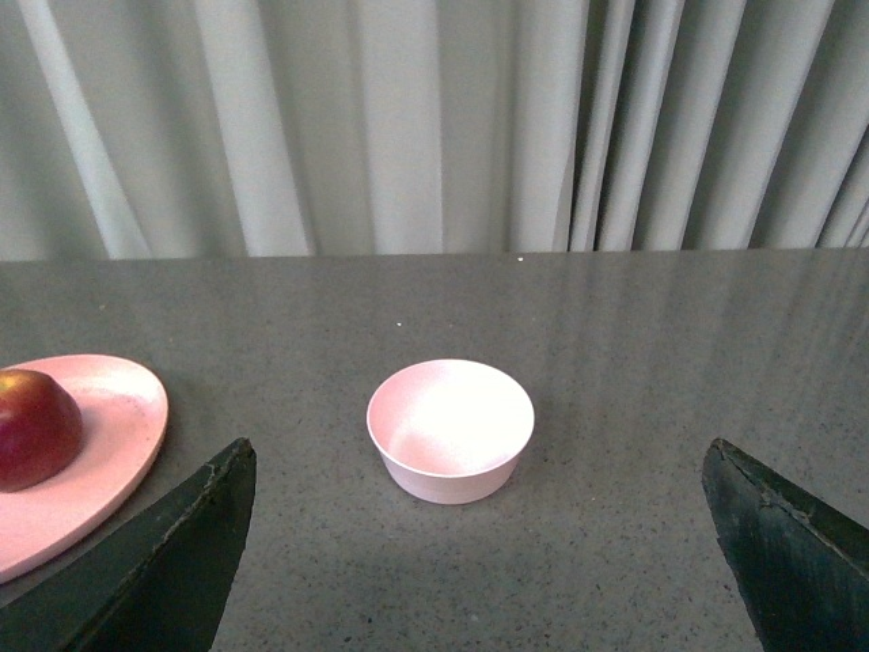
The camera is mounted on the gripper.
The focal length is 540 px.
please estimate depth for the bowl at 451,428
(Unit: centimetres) about 44.4 cm
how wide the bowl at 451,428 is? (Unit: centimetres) about 12.2 cm
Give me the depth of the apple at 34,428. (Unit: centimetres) about 37.6 cm
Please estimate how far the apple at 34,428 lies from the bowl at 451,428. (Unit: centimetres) about 30.3 cm
